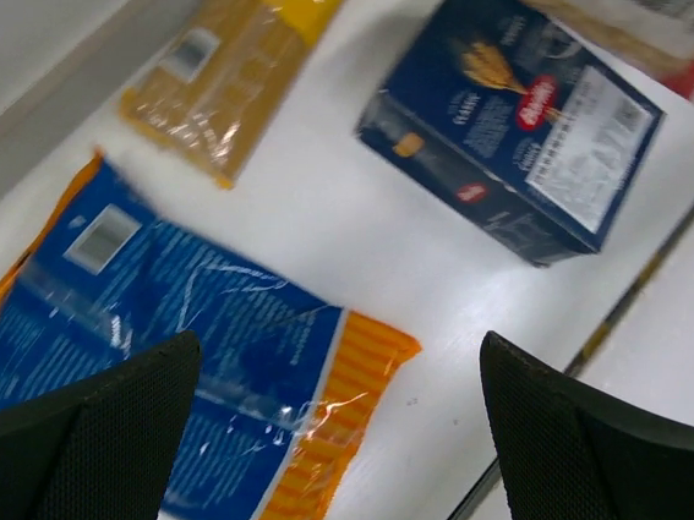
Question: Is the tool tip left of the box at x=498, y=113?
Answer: Yes

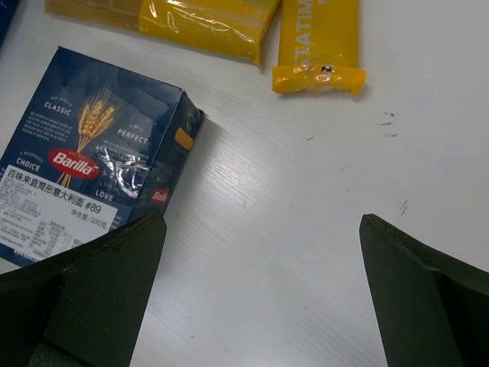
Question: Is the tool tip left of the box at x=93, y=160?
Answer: No

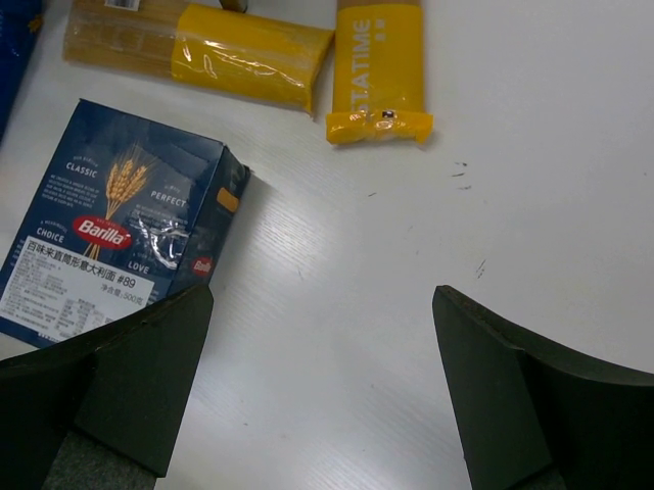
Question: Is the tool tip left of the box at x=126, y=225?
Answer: No

